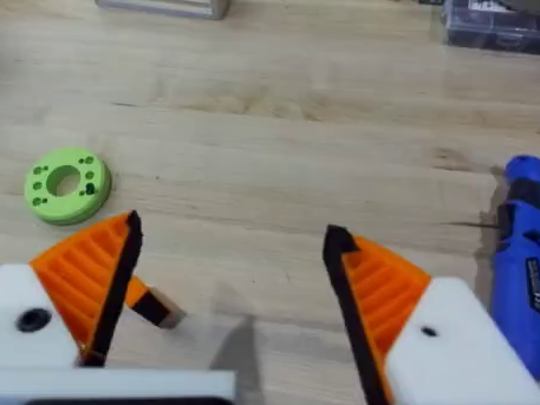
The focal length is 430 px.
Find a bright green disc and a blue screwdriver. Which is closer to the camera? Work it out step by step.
Bright green disc: pixel (66, 187), depth ≈ 47.7 cm
Blue screwdriver: pixel (533, 260), depth ≈ 35.2 cm
Compare the depths: 35.2 < 47.7
Answer: blue screwdriver
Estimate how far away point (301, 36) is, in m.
0.54
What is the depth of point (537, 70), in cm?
47.7
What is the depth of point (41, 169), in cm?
47.3
